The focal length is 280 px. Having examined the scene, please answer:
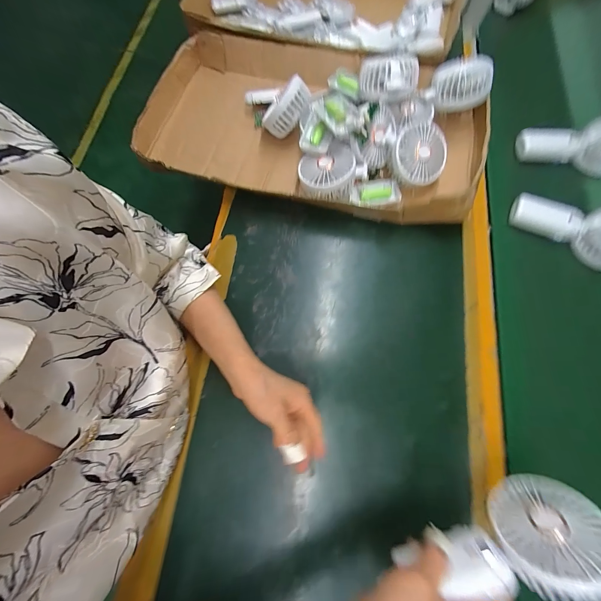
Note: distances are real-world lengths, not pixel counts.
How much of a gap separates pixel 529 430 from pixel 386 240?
492mm

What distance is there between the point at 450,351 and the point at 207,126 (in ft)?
1.861

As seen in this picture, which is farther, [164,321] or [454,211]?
[454,211]

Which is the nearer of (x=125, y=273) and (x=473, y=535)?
(x=125, y=273)

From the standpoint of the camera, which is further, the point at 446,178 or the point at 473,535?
the point at 446,178

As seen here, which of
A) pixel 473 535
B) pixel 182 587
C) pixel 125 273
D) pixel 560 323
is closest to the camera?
pixel 125 273

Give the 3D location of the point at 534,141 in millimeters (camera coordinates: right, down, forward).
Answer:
(406, -276, 487)

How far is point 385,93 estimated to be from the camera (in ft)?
1.346

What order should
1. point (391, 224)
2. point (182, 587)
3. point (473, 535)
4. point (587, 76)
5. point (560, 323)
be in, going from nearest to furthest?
point (473, 535)
point (182, 587)
point (391, 224)
point (560, 323)
point (587, 76)

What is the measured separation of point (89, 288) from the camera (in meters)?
0.214

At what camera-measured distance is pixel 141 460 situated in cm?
27.9

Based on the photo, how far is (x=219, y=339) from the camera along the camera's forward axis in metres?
0.325

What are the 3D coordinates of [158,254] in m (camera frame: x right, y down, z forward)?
(-0.157, -0.050, 0.310)

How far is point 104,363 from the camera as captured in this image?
0.735 ft

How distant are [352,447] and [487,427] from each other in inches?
6.68

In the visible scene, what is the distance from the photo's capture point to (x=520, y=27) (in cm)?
59.6

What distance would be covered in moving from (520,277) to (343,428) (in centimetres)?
46.9

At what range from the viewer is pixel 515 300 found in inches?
22.37

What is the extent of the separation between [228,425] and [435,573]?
0.261 m

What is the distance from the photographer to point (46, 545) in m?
0.190

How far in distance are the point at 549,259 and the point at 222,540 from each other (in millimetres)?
675

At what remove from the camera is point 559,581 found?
8.68 inches

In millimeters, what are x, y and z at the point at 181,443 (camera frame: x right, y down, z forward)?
(-140, 168, 331)
